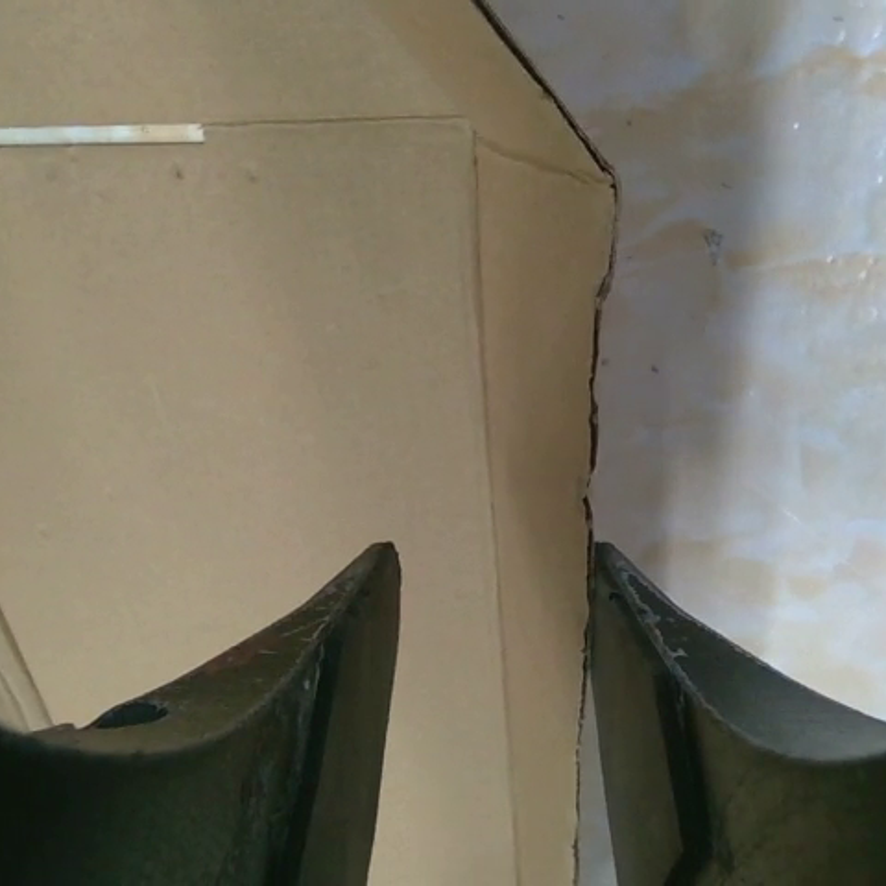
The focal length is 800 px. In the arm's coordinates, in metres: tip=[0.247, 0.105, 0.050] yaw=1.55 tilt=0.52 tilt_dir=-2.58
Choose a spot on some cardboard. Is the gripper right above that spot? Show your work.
Cardboard: pixel (239, 336)
Where the gripper would land: (546, 468)
Offset right in the image ~ -0.076 m
Offset up in the image ~ 0.024 m
Image right, in the arm's axes = (cos(yaw), sin(yaw)) = (cos(1.55), sin(1.55)) = (0.021, 1.000)
Image up, in the arm's axes = (-sin(yaw), cos(yaw)) = (-1.000, 0.021)
Move = offset right * image right + offset up * image up = -0.076 * (0.021, 1.000) + 0.024 * (-1.000, 0.021) = (-0.026, -0.075) m
Goal = tip + move = (0.247, 0.105) + (-0.026, -0.075) = (0.221, 0.030) m
Length of the move = sqrt((-0.026)**2 + (-0.075)**2) = 0.079 m
Lined up (within 0.02 m)? 0.079 >= 0.02, so no
